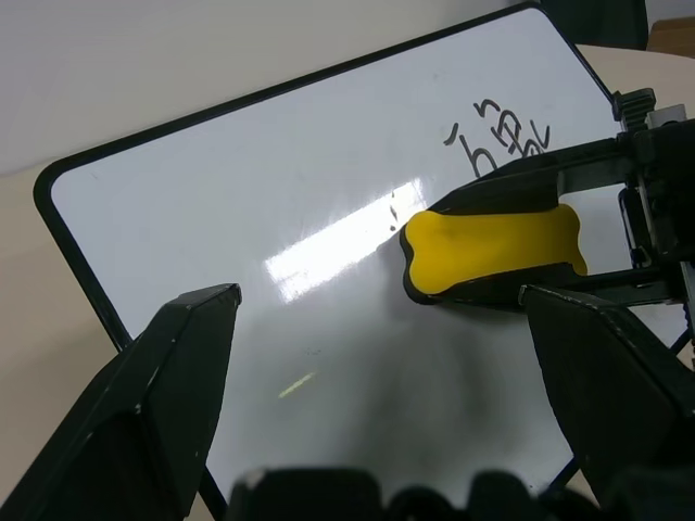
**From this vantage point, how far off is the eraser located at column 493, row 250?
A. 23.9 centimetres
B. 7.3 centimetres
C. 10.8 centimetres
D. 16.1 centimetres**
D.

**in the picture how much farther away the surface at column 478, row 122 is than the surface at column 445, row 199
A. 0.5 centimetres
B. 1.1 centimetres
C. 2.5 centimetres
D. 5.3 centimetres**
D.

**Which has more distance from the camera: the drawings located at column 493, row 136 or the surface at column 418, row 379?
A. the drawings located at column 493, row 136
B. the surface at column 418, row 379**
A.

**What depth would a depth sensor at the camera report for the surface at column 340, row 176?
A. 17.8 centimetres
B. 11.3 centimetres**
A.

